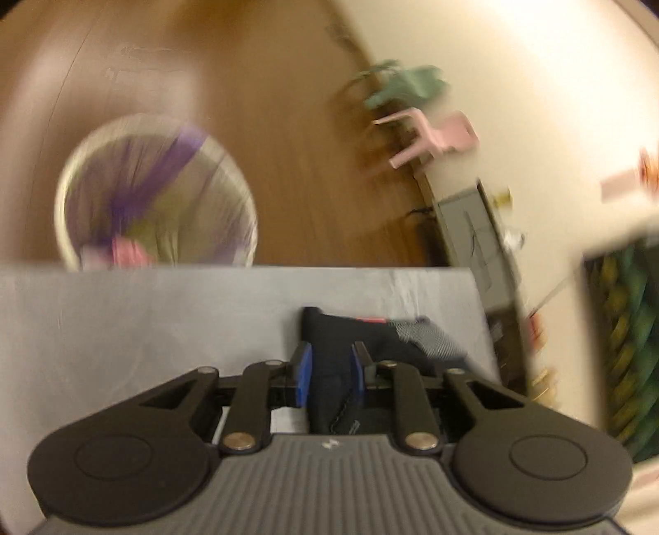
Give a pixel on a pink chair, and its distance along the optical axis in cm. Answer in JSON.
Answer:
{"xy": [432, 136], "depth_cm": 187.5}

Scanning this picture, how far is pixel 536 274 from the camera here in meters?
1.578

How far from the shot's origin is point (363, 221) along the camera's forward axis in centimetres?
137.8

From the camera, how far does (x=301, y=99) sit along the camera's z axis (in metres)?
1.297

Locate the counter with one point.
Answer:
[123,321]

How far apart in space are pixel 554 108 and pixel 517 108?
0.916 ft

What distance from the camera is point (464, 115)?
1.840 meters

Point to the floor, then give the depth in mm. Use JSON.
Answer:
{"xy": [247, 82], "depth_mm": 1037}

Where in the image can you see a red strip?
(370,319)

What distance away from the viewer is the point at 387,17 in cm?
210.6

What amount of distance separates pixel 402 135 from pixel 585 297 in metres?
1.664

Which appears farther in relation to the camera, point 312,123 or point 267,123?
point 312,123

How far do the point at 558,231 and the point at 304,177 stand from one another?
1.505 meters

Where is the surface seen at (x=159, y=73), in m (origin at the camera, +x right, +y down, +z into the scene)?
(-0.585, -0.670, 0.732)

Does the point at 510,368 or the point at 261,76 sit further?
the point at 510,368

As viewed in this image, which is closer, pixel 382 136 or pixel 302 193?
pixel 302 193

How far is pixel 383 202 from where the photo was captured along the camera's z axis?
1580 millimetres

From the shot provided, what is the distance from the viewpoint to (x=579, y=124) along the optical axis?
4.381ft

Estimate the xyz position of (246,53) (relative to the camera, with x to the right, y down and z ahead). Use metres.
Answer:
(-0.405, -1.006, 1.085)

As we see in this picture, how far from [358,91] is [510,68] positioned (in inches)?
45.73

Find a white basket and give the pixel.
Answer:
(156,194)

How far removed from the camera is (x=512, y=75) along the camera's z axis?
61.97 inches
